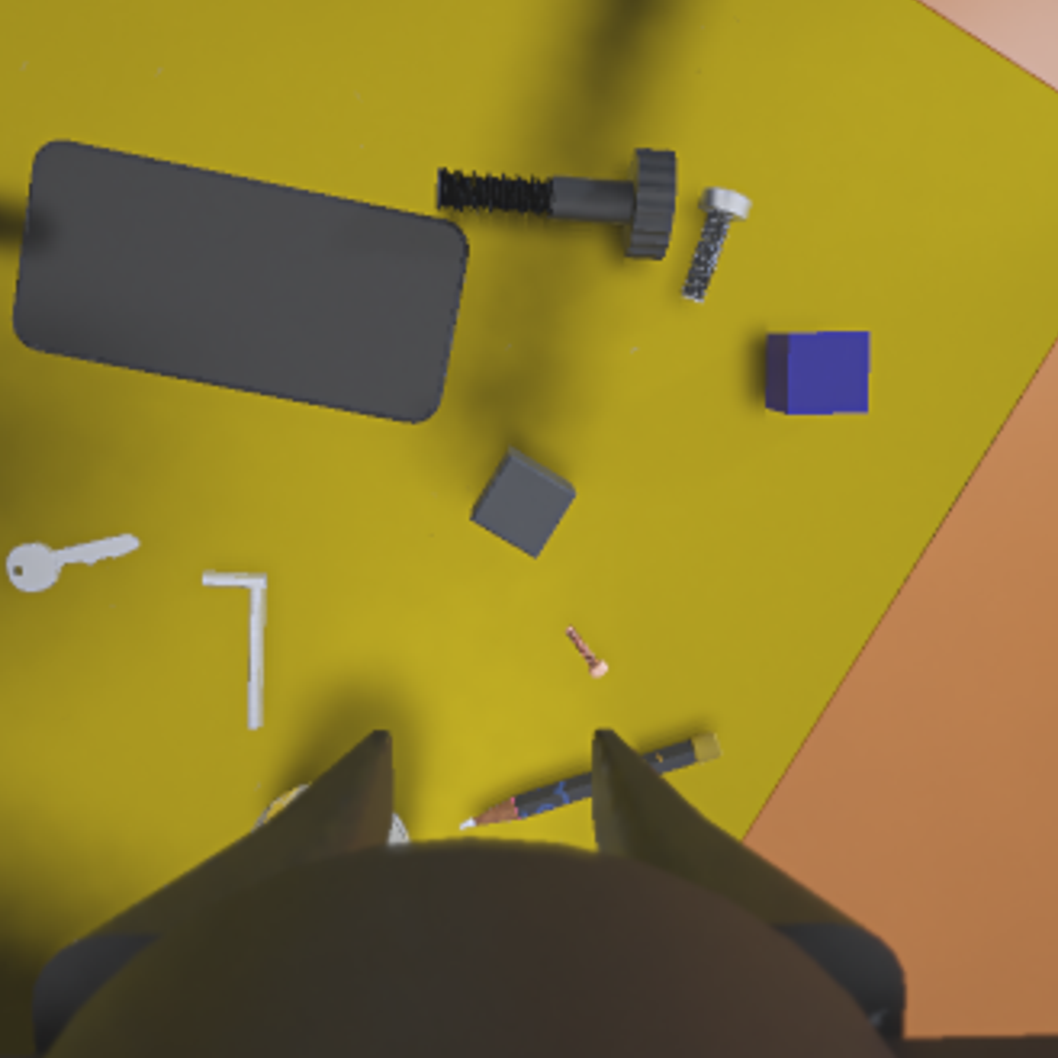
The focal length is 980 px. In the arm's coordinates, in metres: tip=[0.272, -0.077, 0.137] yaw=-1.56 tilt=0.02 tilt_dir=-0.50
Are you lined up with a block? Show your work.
Block: at (522, 503)
Spot straight below the gripper: (499, 502)
Offset right in the image ≈ 0.008 m
Offset up in the image ≈ 0.000 m
Image right, in the arm's axes = (cos(yaw), sin(yaw)) = (cos(-1.56), sin(-1.56)) = (0.011, -1.000)
Image up, in the arm's axes = (-sin(yaw), cos(yaw)) = (1.000, 0.011)
Move = offset right * image right + offset up * image up = 0.008 * (0.011, -1.000) + 0.000 * (1.000, 0.011) = (0.000, -0.008) m
Target = tip + move = (0.272, -0.077) + (0.000, -0.008) = (0.272, -0.085) m
Distance to move = sqrt(0.000^2 + (-0.008)^2) = 0.008 m
Lined up (within 0.02 m)? 0.008 < 0.02, so yes
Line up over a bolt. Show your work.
Bolt: at (590, 657)
Spot straight below the gripper: (499, 502)
Offset right in the image ≈ 0.035 m
Offset up in the image ≈ -0.066 m
Image right, in the arm's axes = (cos(yaw), sin(yaw)) = (cos(-1.56), sin(-1.56)) = (0.011, -1.000)
Image up, in the arm's axes = (-sin(yaw), cos(yaw)) = (1.000, 0.011)
Move = offset right * image right + offset up * image up = 0.035 * (0.011, -1.000) + (-0.066) * (1.000, 0.011) = (-0.066, -0.036) m
Target = tip + move = (0.272, -0.077) + (-0.066, -0.036) = (0.206, -0.113) m
Distance to move = sqrt((-0.066)^2 + (-0.036)^2) = 0.075 m
Lined up to begin with (within 0.02 m)? 0.075 >= 0.02, so no
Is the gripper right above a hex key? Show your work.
Hex key: at (252, 635)
Spot straight below the gripper: (499, 502)
Offset right in the image ≈ -0.097 m
Offset up in the image ≈ -0.056 m
Image right, in the arm's axes = (cos(yaw), sin(yaw)) = (cos(-1.56), sin(-1.56)) = (0.011, -1.000)
Image up, in the arm's axes = (-sin(yaw), cos(yaw)) = (1.000, 0.011)
Move = offset right * image right + offset up * image up = -0.097 * (0.011, -1.000) + (-0.056) * (1.000, 0.011) = (-0.057, 0.096) m
Target = tip + move = (0.272, -0.077) + (-0.057, 0.096) = (0.215, 0.019) m
Distance to move = sqrt((-0.057)^2 + 0.096^2) = 0.112 m
Lined up (within 0.02 m)? 0.112 >= 0.02, so no
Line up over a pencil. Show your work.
Pencil: at (580, 786)
Spot straight below the gripper: (499, 502)
Offset right in the image ≈ 0.032 m
Offset up in the image ≈ -0.117 m
Image right, in the arm's axes = (cos(yaw), sin(yaw)) = (cos(-1.56), sin(-1.56)) = (0.011, -1.000)
Image up, in the arm's axes = (-sin(yaw), cos(yaw)) = (1.000, 0.011)
Move = offset right * image right + offset up * image up = 0.032 * (0.011, -1.000) + (-0.117) * (1.000, 0.011) = (-0.117, -0.033) m
Target = tip + move = (0.272, -0.077) + (-0.117, -0.033) = (0.155, -0.110) m
Distance to move = sqrt((-0.117)^2 + (-0.033)^2) = 0.122 m
Lined up to begin with (within 0.02 m)? 0.122 >= 0.02, so no
